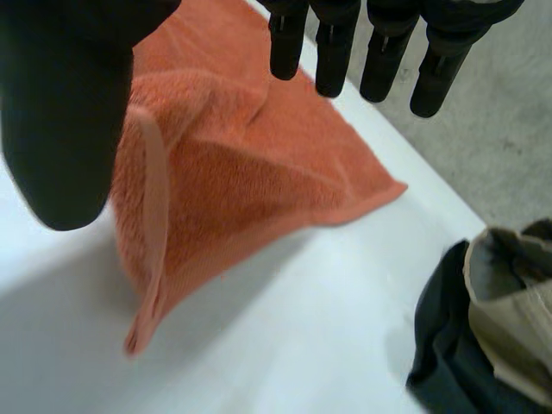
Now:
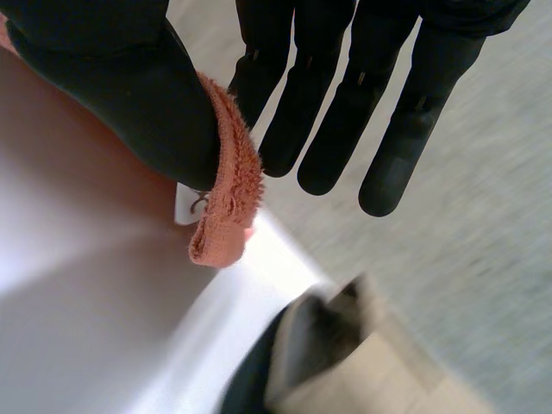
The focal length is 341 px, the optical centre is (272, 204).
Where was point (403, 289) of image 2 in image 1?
out of view
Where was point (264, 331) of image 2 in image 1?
[440, 262]
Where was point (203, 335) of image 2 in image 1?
[395, 259]
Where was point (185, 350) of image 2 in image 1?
[385, 268]
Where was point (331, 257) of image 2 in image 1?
[494, 201]
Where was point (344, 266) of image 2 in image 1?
[509, 210]
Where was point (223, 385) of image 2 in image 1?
[417, 298]
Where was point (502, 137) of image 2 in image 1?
out of view
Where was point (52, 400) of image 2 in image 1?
[319, 286]
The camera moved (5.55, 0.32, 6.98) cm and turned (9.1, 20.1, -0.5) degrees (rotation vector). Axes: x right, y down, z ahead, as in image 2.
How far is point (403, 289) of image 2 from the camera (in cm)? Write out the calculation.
Same point in image 1: out of view, so can't triangulate
Estimated depth ≈ 58.3 cm
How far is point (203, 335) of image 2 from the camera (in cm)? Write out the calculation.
Same point in image 1: (395, 259)
Lens distortion: small
Corrected for the turn = (395, 259) rotated by (-9.1, -20.1, 0.5) degrees = (272, 312)
Shift in x = 272 − 203 = 69 px
Pixels from centre = 272 − 272 = 0 px
Depth = (focal length × move right − pixels from centre × move ahead) / shift = (341 × 5.55 − 0 × 6.98) / 69 = (1892.55 − 0) / 69 = 1892.55 / 69 = 27.4 cm
